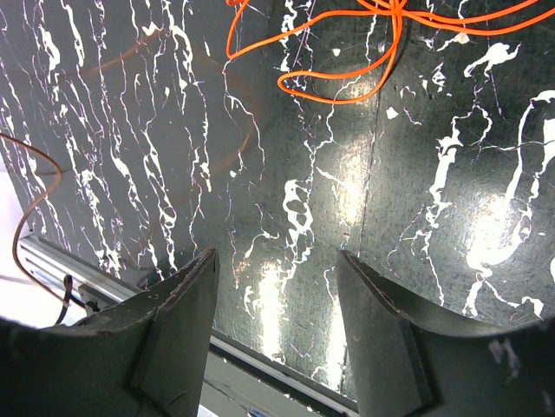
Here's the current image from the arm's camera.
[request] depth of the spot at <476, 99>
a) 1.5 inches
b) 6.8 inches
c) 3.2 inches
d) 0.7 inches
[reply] b
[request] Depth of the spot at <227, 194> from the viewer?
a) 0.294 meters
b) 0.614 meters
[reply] a
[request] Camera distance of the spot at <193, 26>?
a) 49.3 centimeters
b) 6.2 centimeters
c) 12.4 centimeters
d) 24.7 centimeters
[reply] d
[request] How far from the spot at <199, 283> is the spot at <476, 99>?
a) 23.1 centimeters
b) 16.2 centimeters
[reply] b
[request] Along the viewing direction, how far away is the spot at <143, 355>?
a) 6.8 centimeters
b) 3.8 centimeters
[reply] a
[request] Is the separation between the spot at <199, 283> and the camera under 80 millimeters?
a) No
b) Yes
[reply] a
